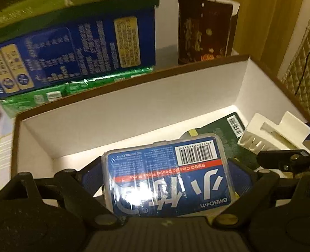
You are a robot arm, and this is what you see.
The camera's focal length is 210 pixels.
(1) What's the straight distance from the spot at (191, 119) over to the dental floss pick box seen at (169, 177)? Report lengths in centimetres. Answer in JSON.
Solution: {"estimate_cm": 24.3}
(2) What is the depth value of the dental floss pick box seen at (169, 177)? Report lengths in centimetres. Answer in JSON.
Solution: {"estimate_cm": 12.2}
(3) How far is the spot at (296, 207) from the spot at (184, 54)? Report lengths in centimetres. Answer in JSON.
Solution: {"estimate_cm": 39.9}
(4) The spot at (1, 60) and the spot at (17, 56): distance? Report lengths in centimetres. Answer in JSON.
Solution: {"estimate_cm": 3.0}
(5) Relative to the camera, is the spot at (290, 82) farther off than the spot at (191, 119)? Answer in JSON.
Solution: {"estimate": true}
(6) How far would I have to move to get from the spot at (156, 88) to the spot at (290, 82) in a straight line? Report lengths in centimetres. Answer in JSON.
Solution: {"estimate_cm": 73.3}
